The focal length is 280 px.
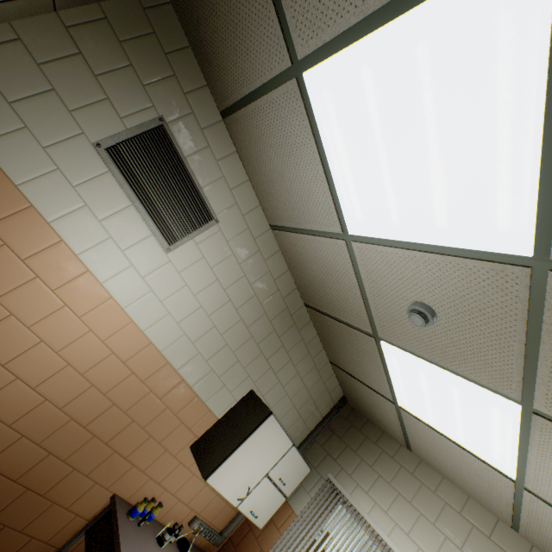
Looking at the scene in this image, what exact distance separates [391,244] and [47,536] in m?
3.39

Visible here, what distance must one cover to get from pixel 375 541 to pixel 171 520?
208 centimetres

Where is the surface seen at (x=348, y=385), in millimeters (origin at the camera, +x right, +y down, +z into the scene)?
(943, 1429, 3615)

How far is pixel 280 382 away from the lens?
10.7 ft

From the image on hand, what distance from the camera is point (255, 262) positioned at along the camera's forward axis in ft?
8.86

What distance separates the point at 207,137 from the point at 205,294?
1.30 m

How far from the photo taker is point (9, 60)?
1.53m

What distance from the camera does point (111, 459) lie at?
233 centimetres

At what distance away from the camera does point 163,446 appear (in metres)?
2.57

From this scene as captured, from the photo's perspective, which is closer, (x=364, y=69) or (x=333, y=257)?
(x=364, y=69)

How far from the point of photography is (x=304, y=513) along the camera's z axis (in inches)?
127

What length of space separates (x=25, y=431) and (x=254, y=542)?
2797 mm

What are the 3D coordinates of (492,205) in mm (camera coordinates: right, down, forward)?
(862, -280, 1101)

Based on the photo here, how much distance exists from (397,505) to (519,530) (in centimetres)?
103

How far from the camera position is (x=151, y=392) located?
94.3 inches

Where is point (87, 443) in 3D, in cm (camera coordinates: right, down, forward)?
(-150, 133, 219)

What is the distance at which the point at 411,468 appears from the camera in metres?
3.19

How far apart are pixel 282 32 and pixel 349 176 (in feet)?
2.54

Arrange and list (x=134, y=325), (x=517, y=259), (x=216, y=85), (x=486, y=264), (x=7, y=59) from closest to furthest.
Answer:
(x=517, y=259)
(x=486, y=264)
(x=7, y=59)
(x=216, y=85)
(x=134, y=325)

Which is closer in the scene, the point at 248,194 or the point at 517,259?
the point at 517,259

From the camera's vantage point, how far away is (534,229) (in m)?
1.05

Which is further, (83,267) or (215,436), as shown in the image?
(215,436)

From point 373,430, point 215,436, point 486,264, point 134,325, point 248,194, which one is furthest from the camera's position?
point 373,430
